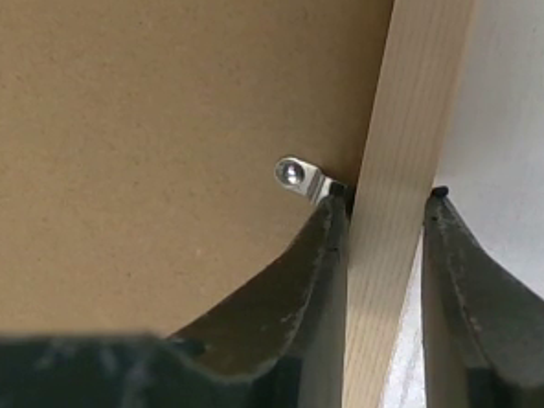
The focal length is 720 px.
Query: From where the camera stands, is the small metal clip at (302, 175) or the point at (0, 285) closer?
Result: That would be the small metal clip at (302, 175).
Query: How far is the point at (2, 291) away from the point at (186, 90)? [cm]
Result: Just about 8.2 centimetres.
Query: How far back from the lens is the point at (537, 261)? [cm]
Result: It's roughly 15.6 centimetres from the lens.
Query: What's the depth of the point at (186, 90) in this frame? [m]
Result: About 0.162 metres from the camera.
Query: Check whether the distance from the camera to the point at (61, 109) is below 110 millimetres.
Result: No.
